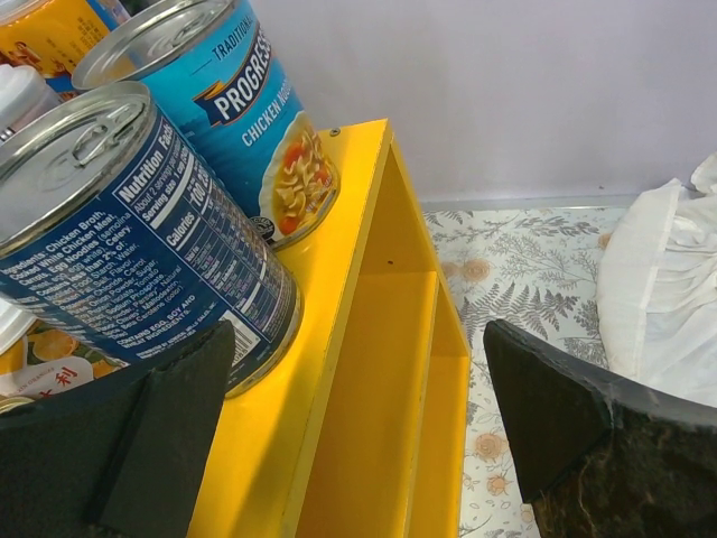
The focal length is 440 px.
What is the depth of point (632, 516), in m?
0.071
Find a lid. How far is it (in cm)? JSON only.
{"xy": [58, 161], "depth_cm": 14.6}
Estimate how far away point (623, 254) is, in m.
0.534
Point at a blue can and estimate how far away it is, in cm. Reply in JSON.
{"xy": [128, 249], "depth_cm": 13.3}
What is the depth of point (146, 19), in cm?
21.1
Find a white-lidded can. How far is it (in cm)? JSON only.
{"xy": [28, 98], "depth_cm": 18.1}
